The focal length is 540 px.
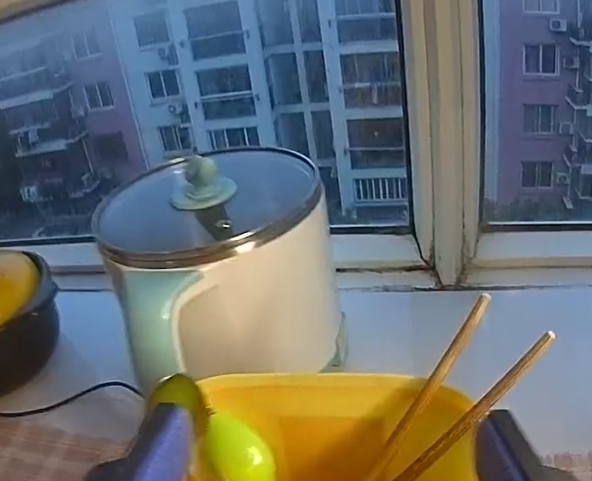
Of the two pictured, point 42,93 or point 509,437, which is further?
point 42,93

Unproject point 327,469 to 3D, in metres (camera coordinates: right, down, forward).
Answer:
(0.015, 0.111, 0.246)

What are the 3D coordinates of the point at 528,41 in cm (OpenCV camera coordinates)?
(19.8, -17.5, 41.8)

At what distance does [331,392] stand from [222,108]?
1.189ft

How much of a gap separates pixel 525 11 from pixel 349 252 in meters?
0.284

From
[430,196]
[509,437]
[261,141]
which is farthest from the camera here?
[261,141]

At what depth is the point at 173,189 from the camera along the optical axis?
39.8 cm

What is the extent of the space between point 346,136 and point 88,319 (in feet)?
1.046

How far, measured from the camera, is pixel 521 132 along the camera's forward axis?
18.24 inches

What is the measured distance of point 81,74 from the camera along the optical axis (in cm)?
52.3

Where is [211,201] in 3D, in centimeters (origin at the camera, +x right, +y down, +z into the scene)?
(-5.8, -2.7, 36.8)

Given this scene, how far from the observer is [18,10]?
0.465m

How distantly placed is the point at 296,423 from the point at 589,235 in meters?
0.401

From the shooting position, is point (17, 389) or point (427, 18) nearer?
point (427, 18)

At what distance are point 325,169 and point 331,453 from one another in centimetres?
33.7

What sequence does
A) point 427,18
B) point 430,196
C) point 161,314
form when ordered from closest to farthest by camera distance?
point 161,314 → point 427,18 → point 430,196

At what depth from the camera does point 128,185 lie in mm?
422

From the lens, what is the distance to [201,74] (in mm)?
502

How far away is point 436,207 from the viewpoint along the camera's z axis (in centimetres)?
48.1

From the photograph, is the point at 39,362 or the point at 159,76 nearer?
the point at 39,362

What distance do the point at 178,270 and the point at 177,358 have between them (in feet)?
0.170

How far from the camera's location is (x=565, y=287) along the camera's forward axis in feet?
1.539

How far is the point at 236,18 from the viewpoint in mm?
465
